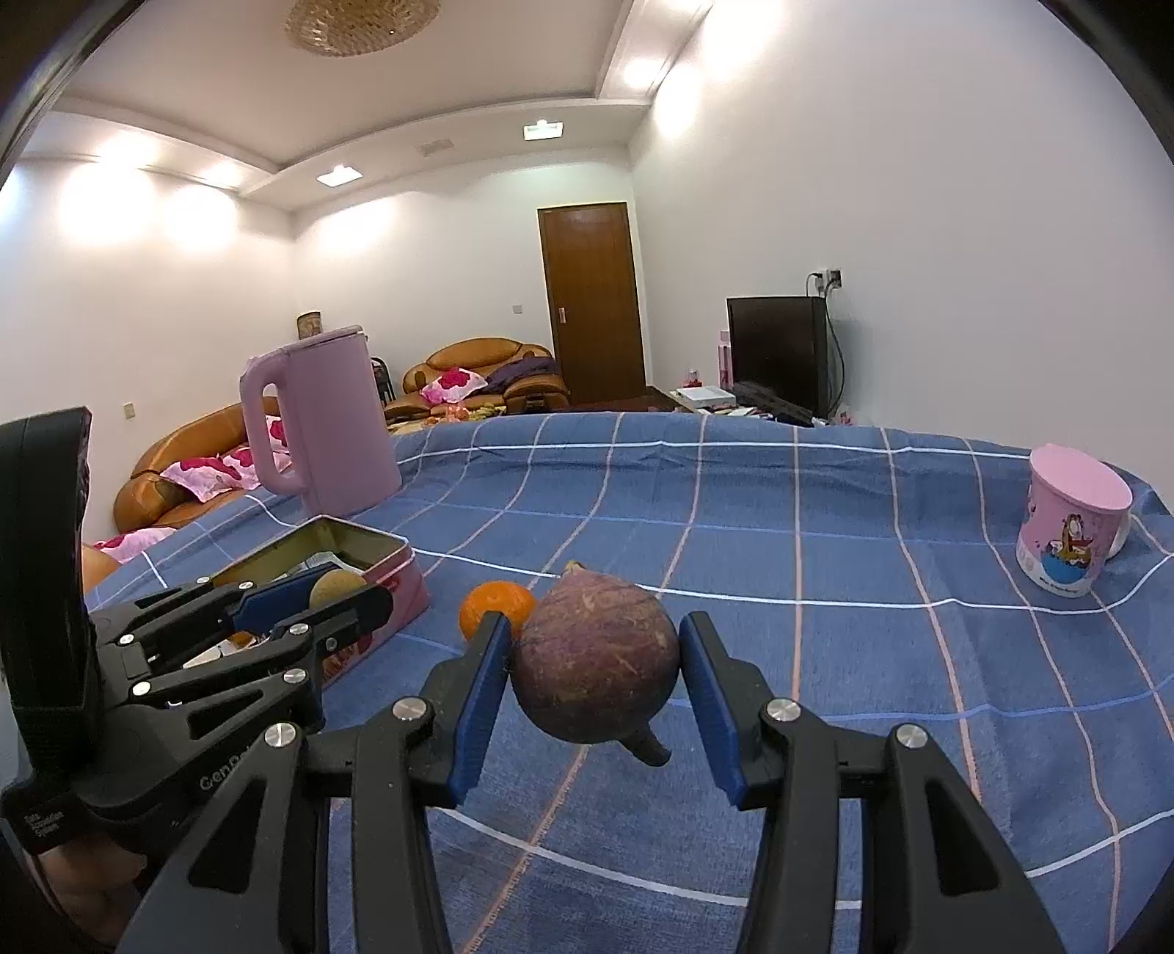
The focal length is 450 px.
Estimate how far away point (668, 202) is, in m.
2.870
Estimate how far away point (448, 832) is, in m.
0.141
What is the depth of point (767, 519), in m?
0.350
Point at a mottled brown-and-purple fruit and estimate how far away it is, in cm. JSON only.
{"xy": [596, 654], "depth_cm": 9.9}
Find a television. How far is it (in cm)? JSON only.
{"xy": [776, 336], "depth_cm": 164.4}
